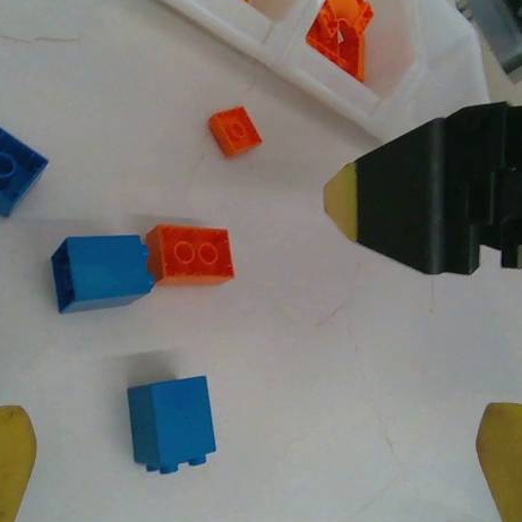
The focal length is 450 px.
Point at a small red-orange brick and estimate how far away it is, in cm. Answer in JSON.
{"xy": [236, 130], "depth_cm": 33.2}
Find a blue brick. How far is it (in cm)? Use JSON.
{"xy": [100, 272], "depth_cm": 21.6}
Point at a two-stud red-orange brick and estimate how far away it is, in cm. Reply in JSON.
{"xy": [190, 254], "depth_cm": 26.2}
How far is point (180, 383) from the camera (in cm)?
22.3
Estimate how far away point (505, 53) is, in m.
0.180
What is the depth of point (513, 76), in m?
0.189
